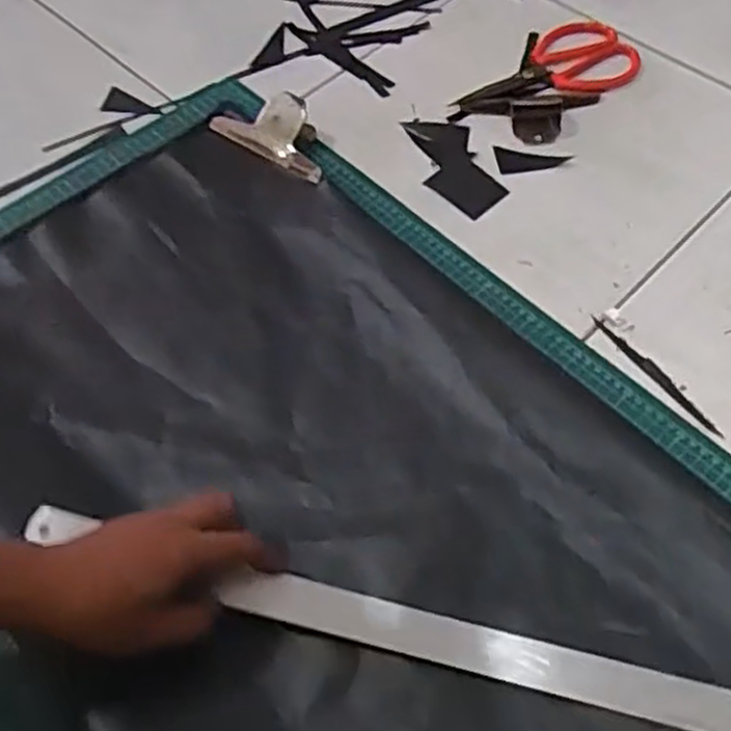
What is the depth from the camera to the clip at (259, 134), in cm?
79.5
